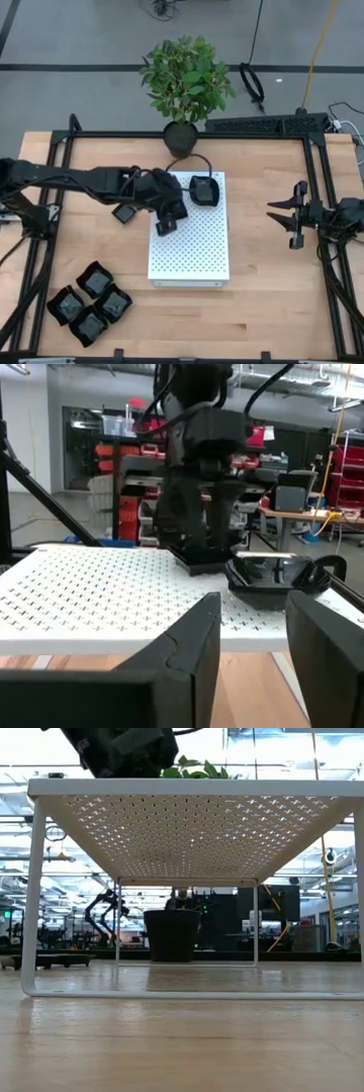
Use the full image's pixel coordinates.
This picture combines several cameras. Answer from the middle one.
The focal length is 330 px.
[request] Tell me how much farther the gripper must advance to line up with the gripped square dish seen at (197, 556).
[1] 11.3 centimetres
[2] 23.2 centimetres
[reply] 2
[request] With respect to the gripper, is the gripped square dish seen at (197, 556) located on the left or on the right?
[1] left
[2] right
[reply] 1
